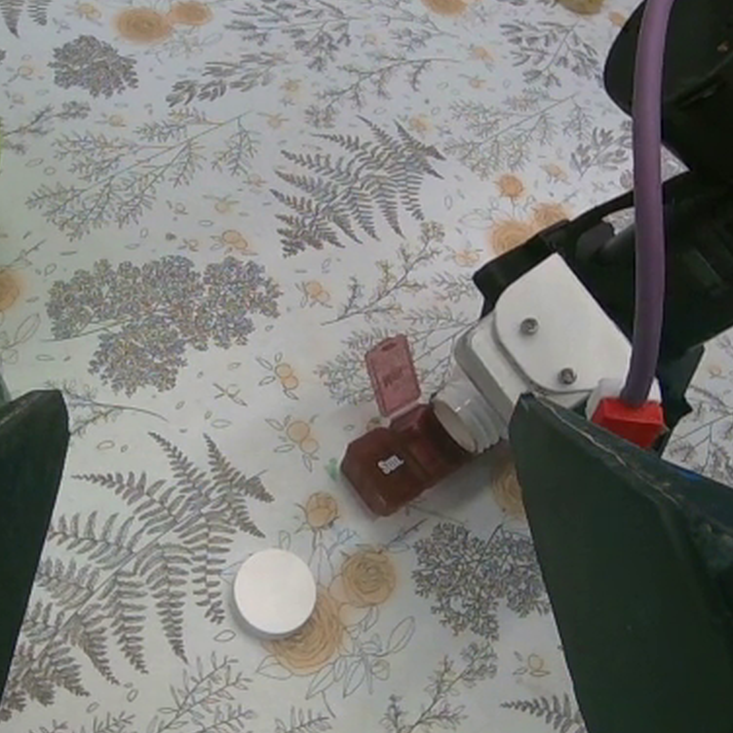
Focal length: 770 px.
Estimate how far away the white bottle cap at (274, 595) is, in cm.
34.1
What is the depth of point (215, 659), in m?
0.339
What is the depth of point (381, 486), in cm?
37.5
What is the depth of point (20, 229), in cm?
44.0
